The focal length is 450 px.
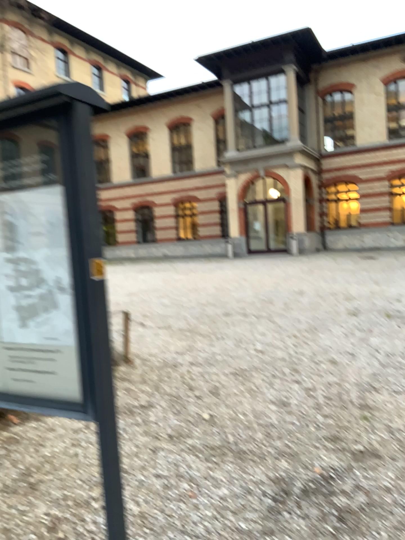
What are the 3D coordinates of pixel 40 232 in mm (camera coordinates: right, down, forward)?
(-599, -119, 1680)

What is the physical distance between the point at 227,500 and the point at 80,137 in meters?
2.03

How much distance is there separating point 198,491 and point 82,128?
81.1 inches

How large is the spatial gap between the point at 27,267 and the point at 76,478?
1.65 metres

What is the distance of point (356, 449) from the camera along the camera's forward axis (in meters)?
2.98

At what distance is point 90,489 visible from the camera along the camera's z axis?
8.61ft

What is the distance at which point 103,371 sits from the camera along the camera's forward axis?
1.60 meters

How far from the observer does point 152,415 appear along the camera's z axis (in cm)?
361

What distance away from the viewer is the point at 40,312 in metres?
1.73

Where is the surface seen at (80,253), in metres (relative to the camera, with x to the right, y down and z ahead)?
(-0.43, -0.04, 1.60)

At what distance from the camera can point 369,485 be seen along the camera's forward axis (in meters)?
2.58

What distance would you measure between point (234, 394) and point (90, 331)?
8.67 feet

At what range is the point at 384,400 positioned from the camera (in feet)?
12.2

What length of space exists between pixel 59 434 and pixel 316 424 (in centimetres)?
192

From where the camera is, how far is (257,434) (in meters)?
3.24

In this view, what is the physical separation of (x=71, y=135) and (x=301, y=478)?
2290 millimetres

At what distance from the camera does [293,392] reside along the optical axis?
13.1 feet

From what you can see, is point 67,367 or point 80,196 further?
point 67,367

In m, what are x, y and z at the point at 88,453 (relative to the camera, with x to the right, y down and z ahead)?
(-0.76, 1.28, 3.06)
